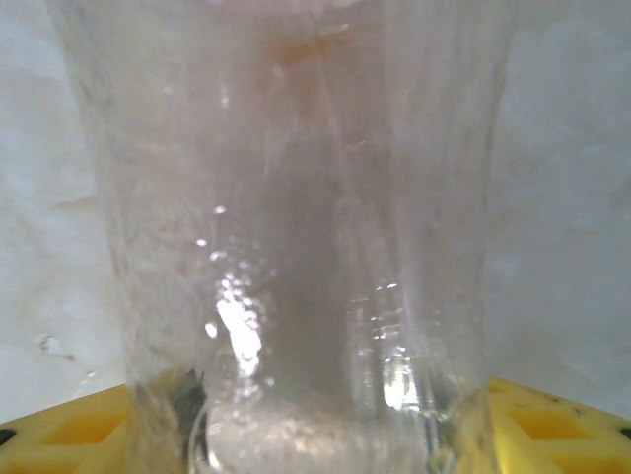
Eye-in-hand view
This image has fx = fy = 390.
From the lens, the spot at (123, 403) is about 2.9 inches away.
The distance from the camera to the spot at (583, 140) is 4.3 inches.
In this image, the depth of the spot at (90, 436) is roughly 2.8 inches.
